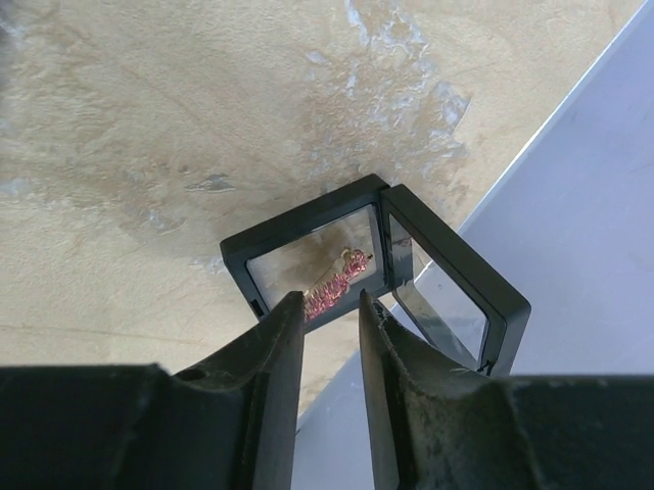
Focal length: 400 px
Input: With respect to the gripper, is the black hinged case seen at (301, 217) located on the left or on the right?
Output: Going by the photo, left.
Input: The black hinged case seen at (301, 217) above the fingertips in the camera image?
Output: Yes.
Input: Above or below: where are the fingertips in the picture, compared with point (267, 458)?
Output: The fingertips appear above point (267, 458) in the picture.
